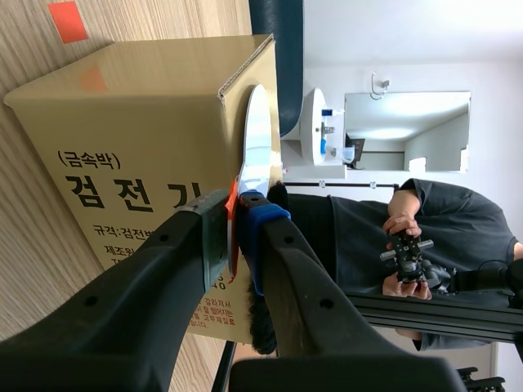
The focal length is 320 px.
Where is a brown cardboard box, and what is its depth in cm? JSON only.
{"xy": [133, 126], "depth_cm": 12.6}
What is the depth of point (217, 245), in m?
0.100
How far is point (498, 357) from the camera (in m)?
2.488
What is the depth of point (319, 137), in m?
2.676
